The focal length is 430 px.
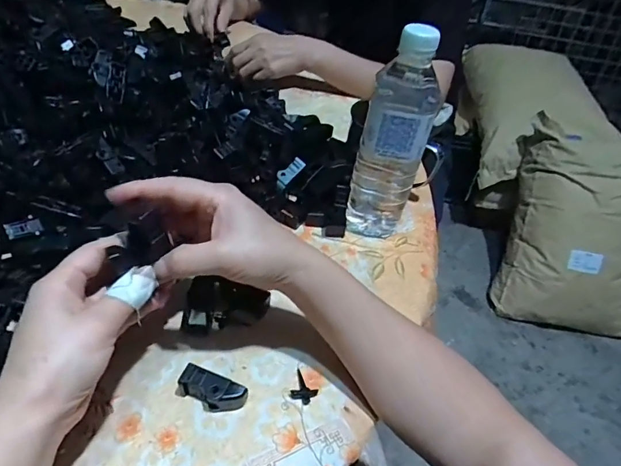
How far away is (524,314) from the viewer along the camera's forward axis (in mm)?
1473

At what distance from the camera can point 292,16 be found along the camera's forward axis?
3.096 feet

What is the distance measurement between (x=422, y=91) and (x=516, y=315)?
1323 mm

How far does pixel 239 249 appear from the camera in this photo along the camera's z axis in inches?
10.88

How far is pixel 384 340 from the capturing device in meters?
0.31

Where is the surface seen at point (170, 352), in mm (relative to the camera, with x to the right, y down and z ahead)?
(-114, 97, 352)

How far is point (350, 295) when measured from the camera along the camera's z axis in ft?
0.99

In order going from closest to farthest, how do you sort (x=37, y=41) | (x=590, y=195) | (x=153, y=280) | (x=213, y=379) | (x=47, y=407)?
(x=47, y=407) < (x=153, y=280) < (x=213, y=379) < (x=37, y=41) < (x=590, y=195)

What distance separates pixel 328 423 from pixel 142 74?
16.98 inches

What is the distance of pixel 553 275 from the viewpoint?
1.34 metres

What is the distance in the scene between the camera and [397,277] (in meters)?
0.44

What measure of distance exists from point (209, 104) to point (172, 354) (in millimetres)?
323

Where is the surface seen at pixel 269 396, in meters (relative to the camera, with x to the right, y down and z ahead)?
(-0.032, 0.126, 0.333)

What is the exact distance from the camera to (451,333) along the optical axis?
55.01 inches

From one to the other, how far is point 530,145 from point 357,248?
1258mm

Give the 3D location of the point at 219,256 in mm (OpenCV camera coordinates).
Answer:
(-58, 15, 274)

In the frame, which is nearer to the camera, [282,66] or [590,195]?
[282,66]

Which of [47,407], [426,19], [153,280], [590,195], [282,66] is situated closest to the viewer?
[47,407]

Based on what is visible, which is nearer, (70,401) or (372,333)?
(70,401)

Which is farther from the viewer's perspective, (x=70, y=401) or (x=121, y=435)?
(x=121, y=435)

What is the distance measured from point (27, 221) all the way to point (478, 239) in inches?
64.64

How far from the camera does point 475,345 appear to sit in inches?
54.92

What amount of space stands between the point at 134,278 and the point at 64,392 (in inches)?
3.03
